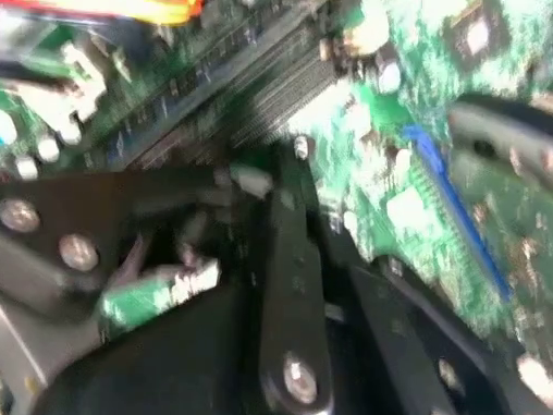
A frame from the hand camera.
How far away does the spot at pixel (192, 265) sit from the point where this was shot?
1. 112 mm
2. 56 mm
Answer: 1. 112 mm
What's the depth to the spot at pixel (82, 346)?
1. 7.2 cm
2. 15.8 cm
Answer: 1. 7.2 cm
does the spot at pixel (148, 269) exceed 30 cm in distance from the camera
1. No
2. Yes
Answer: 1. No
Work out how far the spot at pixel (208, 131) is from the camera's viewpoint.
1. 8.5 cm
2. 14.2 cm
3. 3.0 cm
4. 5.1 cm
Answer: 2. 14.2 cm
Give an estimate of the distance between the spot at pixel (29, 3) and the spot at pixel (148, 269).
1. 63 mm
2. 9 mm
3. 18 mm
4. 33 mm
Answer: 1. 63 mm
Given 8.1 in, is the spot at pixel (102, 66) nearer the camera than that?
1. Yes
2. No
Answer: 1. Yes
